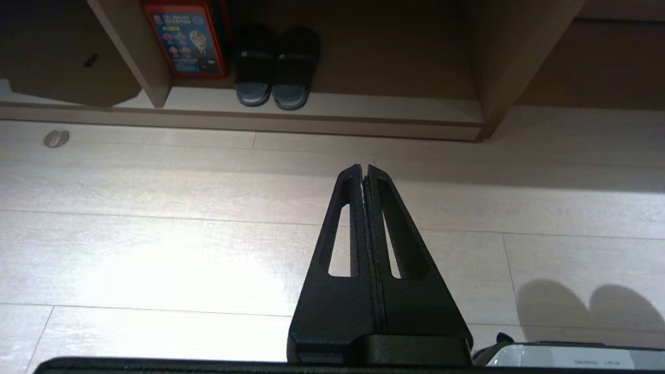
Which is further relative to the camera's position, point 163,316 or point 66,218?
point 66,218

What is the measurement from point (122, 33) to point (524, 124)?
38.13 inches

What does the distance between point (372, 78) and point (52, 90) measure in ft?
2.633

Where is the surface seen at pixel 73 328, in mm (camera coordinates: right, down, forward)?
(-502, 268, 640)

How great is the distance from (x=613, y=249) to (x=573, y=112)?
15.56 inches

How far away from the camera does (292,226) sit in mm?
755

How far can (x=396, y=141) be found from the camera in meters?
0.874

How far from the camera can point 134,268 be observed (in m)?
0.698

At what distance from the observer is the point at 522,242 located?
2.470 feet

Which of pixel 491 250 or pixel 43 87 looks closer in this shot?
pixel 491 250

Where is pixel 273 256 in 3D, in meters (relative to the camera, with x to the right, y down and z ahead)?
(-0.129, 0.145, 0.721)

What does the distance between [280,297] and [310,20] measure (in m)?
0.764

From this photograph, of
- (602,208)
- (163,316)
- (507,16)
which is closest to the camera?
(163,316)

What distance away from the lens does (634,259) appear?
74.0 centimetres

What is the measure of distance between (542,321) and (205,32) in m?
0.942

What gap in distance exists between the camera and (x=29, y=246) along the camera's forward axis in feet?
2.342

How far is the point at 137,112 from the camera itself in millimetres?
820

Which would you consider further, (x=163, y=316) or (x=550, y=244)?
(x=550, y=244)

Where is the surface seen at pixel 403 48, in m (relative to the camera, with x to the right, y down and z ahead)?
(0.192, -0.387, 0.928)

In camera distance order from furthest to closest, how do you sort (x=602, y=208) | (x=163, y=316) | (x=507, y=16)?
(x=602, y=208) → (x=507, y=16) → (x=163, y=316)

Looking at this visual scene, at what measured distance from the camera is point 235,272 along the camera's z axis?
27.59 inches

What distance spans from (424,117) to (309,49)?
0.344m

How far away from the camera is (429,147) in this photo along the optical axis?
866 mm
